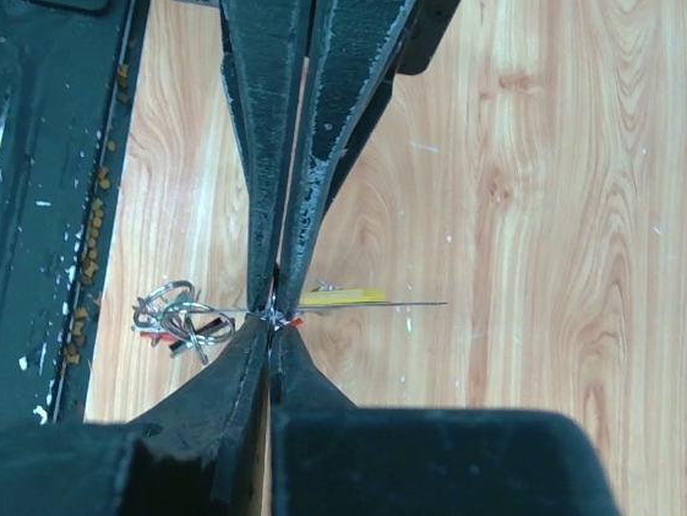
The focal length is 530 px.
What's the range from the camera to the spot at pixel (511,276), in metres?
0.402
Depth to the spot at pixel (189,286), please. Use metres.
0.342
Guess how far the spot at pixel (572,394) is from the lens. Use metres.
0.400
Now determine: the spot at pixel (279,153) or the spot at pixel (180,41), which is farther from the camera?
spot at pixel (180,41)
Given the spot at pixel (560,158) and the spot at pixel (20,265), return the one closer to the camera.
spot at pixel (20,265)
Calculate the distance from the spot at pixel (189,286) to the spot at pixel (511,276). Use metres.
0.234
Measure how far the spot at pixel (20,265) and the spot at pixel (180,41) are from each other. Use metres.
0.191
